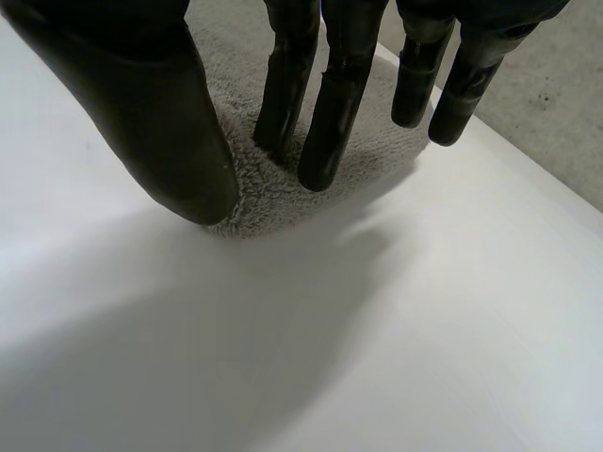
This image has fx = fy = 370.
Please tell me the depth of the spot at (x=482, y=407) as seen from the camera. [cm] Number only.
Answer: 21.0
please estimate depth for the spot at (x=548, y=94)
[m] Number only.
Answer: 0.550
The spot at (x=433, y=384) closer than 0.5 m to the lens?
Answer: yes
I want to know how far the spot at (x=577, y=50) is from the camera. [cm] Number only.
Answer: 51.8
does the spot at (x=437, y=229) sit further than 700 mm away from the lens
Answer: no
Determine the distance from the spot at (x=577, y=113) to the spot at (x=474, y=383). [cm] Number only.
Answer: 50.6
